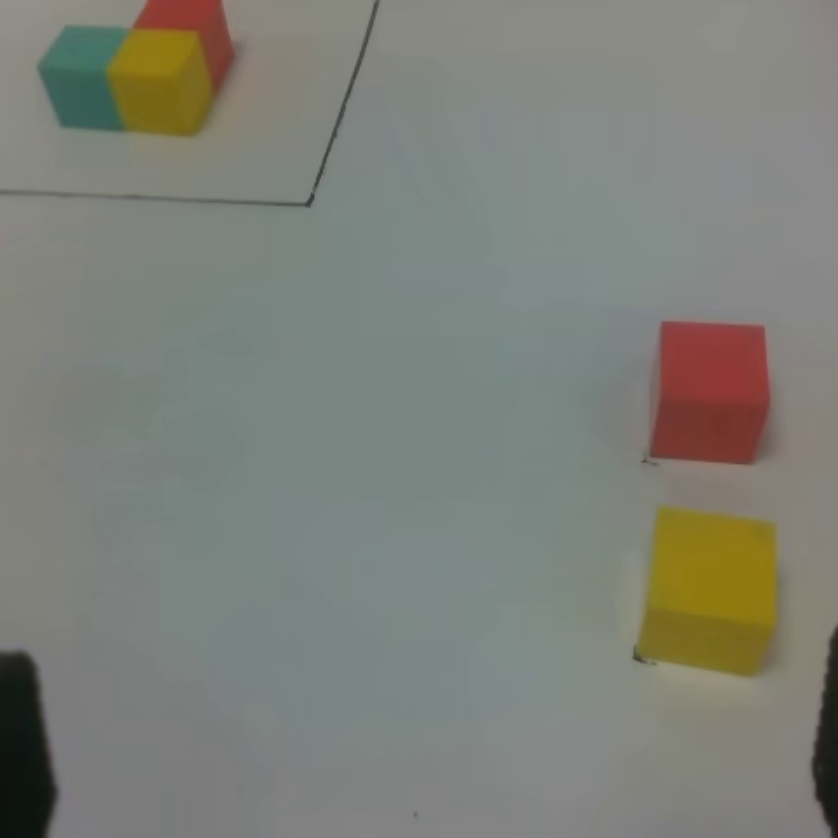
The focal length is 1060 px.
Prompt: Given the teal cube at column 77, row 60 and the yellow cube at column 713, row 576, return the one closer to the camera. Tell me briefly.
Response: Pretty sure it's the yellow cube.

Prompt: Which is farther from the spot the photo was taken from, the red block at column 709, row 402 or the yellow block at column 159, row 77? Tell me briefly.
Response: The yellow block, I'd say.

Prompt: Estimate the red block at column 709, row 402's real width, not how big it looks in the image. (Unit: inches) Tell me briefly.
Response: Roughly 1.6 inches.

